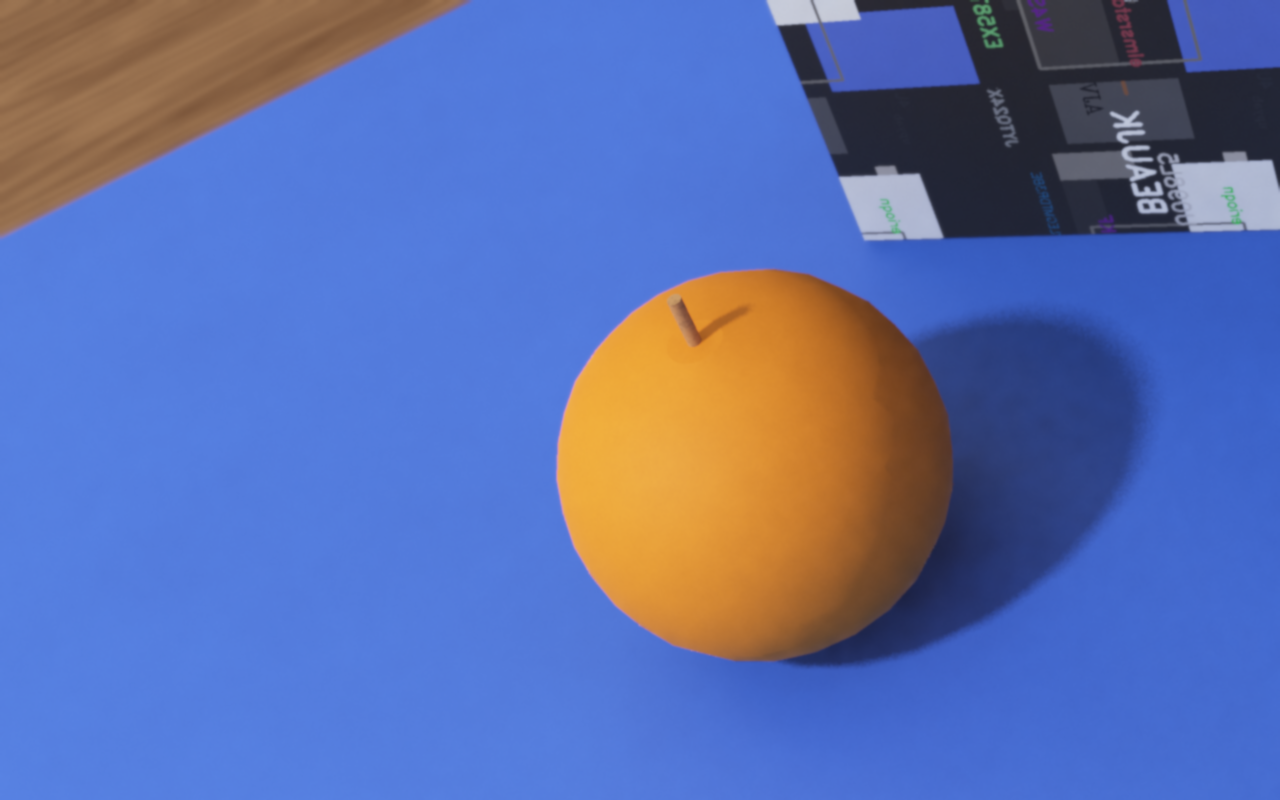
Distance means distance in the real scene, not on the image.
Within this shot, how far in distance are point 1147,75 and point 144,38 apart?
5.304 feet

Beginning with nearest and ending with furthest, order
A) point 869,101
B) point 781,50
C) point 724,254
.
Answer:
point 869,101
point 724,254
point 781,50

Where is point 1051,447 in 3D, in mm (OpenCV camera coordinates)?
(75, 9, 467)

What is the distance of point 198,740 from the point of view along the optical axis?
49.4cm

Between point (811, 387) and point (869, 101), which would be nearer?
point (811, 387)

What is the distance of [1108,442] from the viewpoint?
0.463 m

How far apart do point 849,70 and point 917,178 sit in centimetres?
2.9

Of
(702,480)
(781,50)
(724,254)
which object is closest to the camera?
(702,480)

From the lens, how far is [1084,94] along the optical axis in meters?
0.472

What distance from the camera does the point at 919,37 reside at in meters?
0.474

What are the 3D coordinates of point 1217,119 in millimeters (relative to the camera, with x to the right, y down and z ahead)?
(105, -51, 466)

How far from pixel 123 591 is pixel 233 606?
29 millimetres

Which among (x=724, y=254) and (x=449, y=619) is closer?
(x=449, y=619)

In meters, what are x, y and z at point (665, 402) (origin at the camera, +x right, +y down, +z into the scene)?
(0.004, 0.000, 0.420)

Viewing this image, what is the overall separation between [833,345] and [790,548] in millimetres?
34

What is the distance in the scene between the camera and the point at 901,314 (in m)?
0.504

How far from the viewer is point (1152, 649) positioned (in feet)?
1.409

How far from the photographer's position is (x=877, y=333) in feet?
1.408

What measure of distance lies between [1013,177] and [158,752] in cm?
19.8

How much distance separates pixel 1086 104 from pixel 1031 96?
1.0cm

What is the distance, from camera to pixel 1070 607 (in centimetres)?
44.1

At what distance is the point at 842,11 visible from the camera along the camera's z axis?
18.69 inches

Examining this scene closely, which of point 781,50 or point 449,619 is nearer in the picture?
point 449,619
